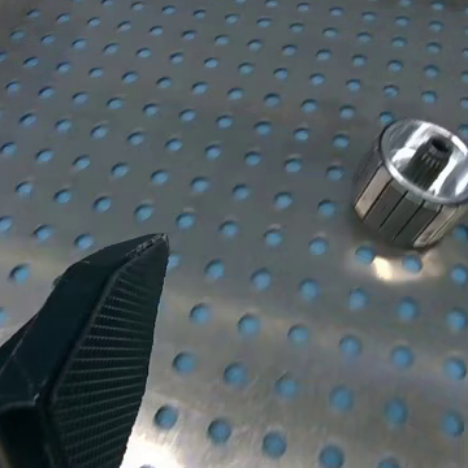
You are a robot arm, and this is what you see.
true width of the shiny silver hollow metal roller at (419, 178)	4.1 cm.
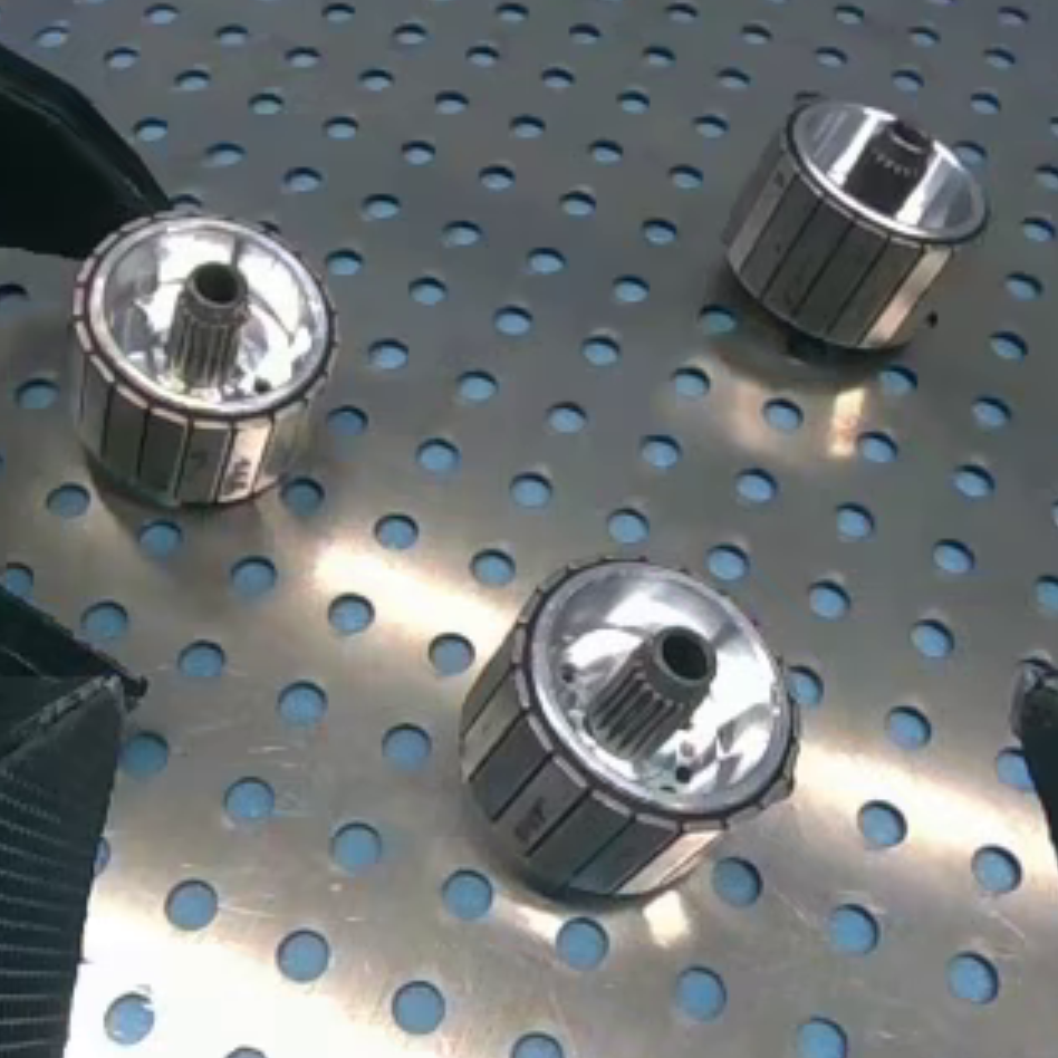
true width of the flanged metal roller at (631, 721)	4.4 cm.
